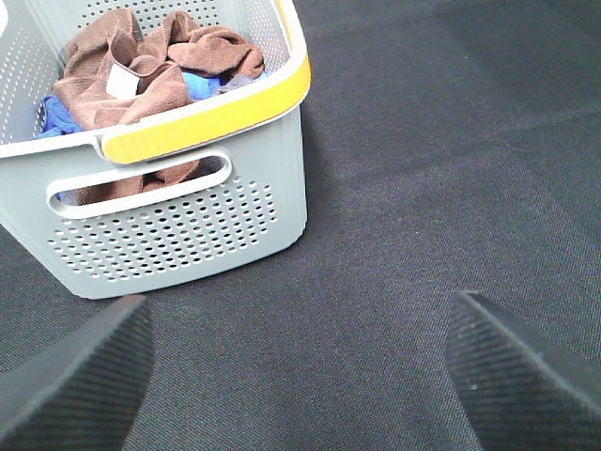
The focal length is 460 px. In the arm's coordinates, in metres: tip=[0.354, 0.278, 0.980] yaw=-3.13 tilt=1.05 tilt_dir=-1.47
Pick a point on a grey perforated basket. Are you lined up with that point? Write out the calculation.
Grey perforated basket: pixel (189, 236)
Going straight down, the gripper lands: below the picture
Offset right in the picture ≈ -0.112 m
Offset up in the picture ≈ 0.164 m
Picture right, in the arm's axes = (cos(yaw), sin(yaw)) = (cos(-3.13), sin(-3.13)) = (-1.000, -0.012)
Picture up, in the arm's axes = (-sin(yaw), cos(yaw)) = (0.012, -1.000)
Move = offset right × picture right + offset up × picture up = -0.112 × (-1.000, -0.012) + 0.164 × (0.012, -1.000) = (0.114, -0.163) m
Goal = tip + move = (0.354, 0.278) + (0.114, -0.163) = (0.468, 0.115) m
Distance to move = √(0.114² + (-0.163)²) = 0.199 m
Lined up (within 0.02 m)? 0.199 ≥ 0.02, so no
